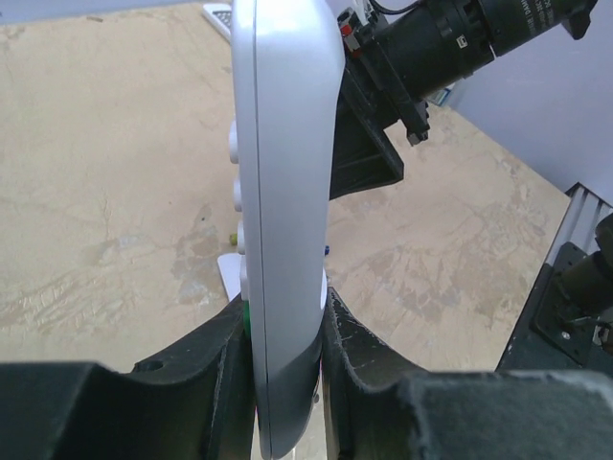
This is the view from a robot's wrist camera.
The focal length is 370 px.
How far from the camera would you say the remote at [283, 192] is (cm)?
7.0 centimeters
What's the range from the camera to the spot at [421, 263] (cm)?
44.8 centimeters
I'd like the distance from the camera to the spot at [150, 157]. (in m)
0.412 meters
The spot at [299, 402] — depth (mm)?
108 millimeters
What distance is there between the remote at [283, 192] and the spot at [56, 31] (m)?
0.589 meters
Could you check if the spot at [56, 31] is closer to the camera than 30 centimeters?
nope
